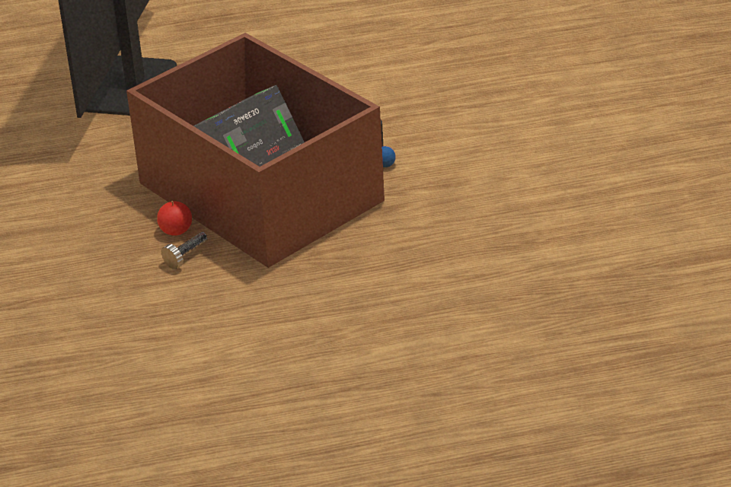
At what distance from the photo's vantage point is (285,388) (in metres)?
3.340

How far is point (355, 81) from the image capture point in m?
4.128

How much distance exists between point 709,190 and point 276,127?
0.858m

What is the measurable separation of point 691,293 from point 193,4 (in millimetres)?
1501

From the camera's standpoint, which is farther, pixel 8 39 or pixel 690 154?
pixel 8 39

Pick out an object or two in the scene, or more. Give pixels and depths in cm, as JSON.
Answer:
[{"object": "ball", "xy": [387, 156], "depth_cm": 383.6}]

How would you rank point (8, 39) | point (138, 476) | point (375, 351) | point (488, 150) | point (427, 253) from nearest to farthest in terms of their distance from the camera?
point (138, 476), point (375, 351), point (427, 253), point (488, 150), point (8, 39)

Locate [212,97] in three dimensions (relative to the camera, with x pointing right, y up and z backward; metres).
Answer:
(-0.310, 0.295, -3.880)

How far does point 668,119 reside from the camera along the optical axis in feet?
12.975

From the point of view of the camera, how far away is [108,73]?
4183 mm

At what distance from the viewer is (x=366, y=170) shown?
369.5 centimetres

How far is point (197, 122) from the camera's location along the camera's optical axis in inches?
152.82

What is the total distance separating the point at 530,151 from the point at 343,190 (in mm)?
440

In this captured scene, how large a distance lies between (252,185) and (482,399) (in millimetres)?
599

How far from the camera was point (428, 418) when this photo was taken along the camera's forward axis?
3.260 meters

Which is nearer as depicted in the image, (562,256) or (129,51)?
(562,256)

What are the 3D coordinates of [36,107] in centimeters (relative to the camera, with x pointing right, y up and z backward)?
(-70.3, 29.0, -410.4)

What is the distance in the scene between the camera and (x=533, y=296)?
3.512 meters
